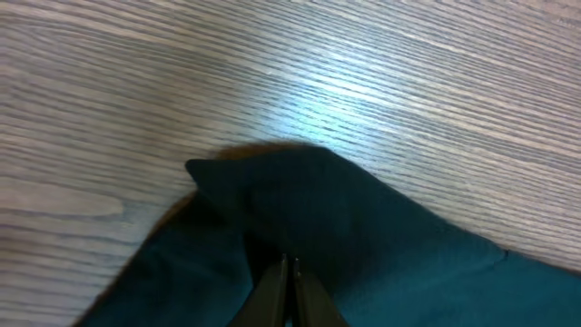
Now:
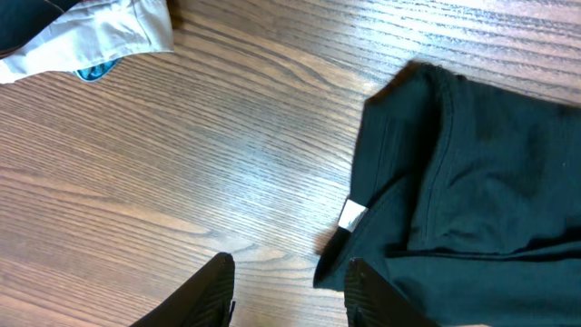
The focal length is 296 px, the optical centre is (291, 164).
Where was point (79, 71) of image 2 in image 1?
out of view
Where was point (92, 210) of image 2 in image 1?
out of view
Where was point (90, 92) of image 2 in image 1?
out of view
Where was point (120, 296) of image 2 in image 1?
out of view
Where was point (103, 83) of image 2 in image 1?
out of view
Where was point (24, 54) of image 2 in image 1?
out of view
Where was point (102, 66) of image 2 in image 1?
out of view
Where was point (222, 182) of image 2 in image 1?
out of view
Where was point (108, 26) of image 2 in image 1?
out of view
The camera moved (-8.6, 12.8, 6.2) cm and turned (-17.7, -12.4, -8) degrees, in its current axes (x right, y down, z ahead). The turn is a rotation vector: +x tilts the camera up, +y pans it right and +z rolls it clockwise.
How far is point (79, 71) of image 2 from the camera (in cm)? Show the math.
In image 1: out of view, so can't triangulate
Estimated depth ≈ 16.5 cm
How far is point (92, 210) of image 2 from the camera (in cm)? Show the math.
In image 1: out of view, so can't triangulate
Estimated depth ≈ 25.6 cm
